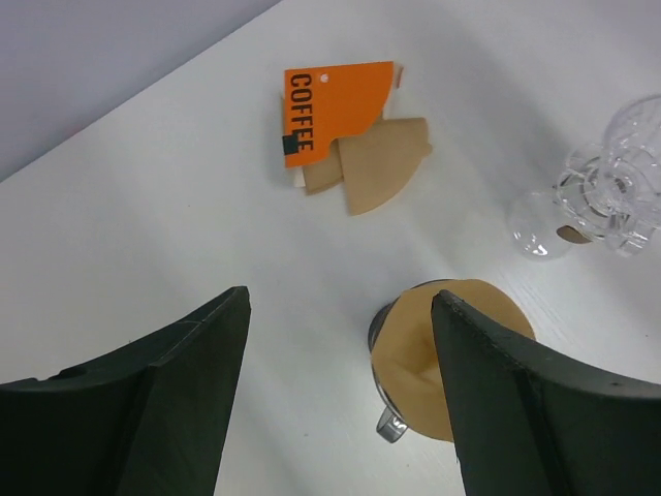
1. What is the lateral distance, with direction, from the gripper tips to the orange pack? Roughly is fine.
left by 6 mm
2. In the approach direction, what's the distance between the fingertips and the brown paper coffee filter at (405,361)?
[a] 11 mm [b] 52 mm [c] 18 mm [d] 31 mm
d
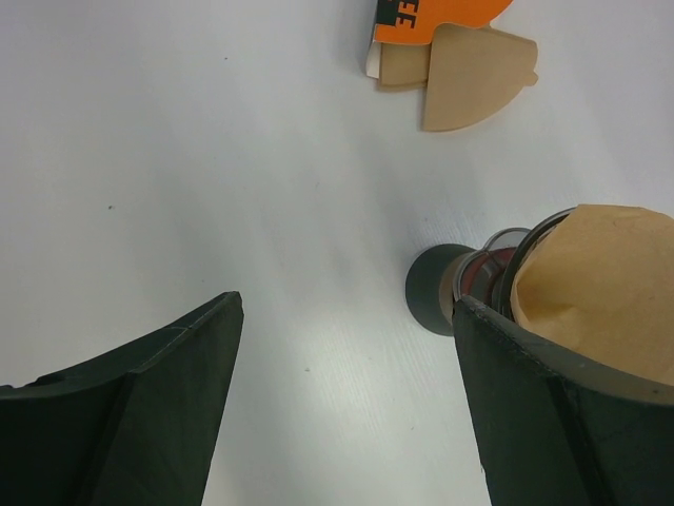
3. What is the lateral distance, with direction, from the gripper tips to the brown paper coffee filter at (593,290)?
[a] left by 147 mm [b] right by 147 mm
b
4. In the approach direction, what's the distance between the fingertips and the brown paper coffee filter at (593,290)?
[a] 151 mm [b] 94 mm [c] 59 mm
c
